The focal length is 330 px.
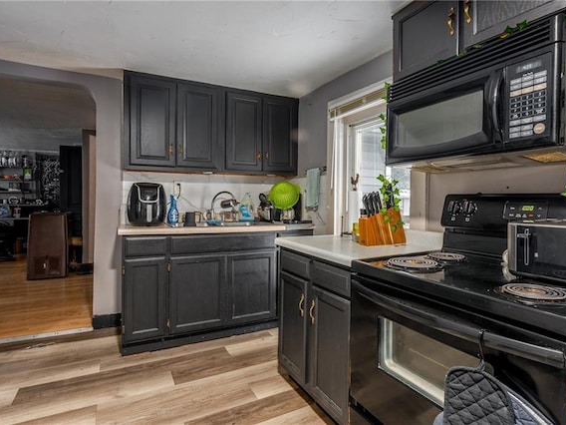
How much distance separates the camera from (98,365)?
2320 millimetres

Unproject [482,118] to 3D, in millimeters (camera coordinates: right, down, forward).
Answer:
(750, -354, 1231)

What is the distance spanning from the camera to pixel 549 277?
3.31ft

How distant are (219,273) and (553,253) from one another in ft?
7.34

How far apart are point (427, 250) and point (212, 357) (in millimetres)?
1717

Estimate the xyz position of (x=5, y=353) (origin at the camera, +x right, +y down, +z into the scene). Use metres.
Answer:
(-2.10, 1.06, 2.49)

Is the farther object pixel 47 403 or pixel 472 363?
pixel 47 403

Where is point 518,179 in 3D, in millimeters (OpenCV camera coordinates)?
(1043, -148, 1451)

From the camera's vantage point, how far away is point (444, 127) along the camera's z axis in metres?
1.41

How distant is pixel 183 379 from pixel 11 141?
6.87 meters

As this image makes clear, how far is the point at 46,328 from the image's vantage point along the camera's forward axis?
2.93m

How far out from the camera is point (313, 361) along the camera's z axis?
5.78 ft

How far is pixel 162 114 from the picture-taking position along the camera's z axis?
9.57 feet

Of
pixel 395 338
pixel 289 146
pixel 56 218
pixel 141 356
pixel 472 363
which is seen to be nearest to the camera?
pixel 472 363

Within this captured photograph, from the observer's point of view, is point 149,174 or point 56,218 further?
point 56,218

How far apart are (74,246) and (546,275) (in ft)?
20.2

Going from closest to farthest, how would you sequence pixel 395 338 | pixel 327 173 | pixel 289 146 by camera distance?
1. pixel 395 338
2. pixel 327 173
3. pixel 289 146

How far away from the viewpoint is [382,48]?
2.27 metres

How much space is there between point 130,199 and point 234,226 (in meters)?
0.91

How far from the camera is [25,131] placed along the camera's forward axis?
5.65 metres

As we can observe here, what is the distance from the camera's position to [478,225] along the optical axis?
149 centimetres

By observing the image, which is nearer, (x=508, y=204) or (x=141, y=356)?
(x=508, y=204)

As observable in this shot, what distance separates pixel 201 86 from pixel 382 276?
254 cm
